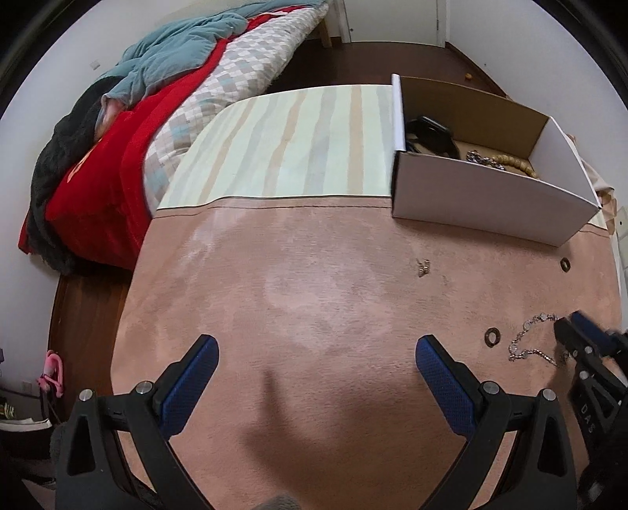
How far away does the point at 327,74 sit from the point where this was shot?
The point at 327,74 sits about 44.7 in away.

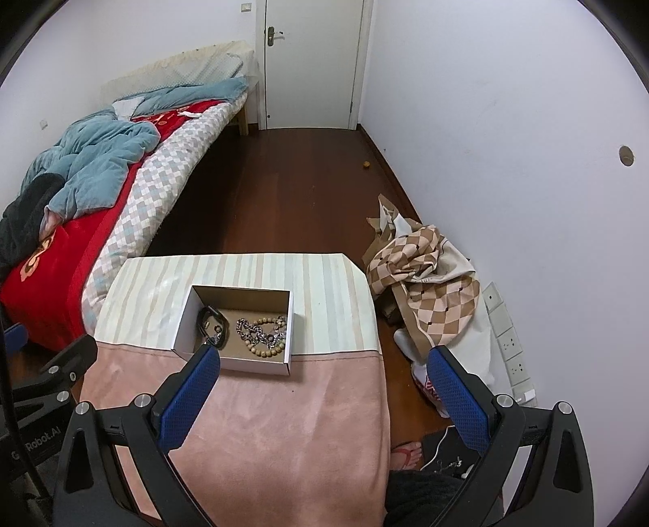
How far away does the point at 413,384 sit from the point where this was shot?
The point at 413,384 sits about 31.0 in away.

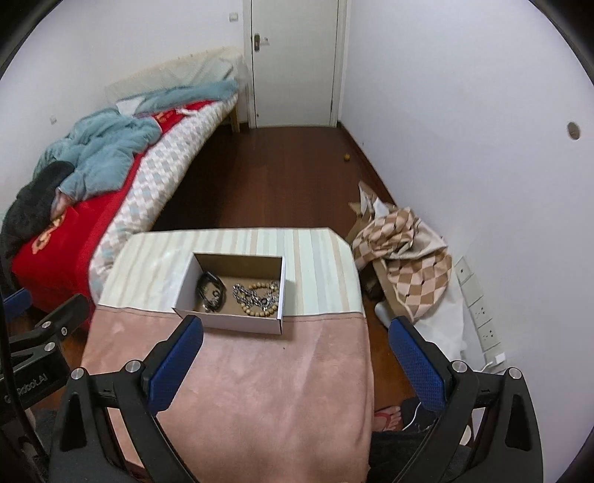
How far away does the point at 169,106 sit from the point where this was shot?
The point at 169,106 sits about 53.5 in away.

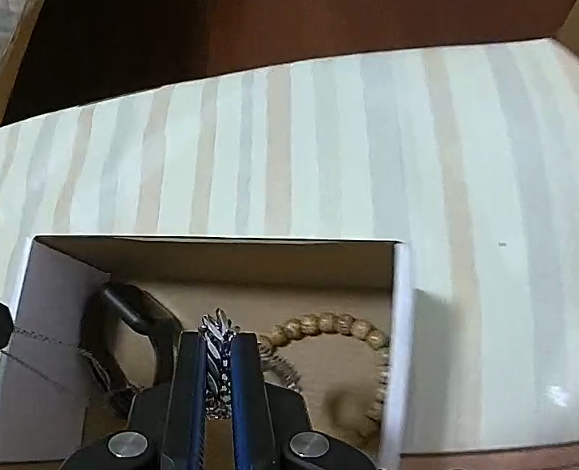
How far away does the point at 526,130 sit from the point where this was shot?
The point at 526,130 sits about 9.3 in away.

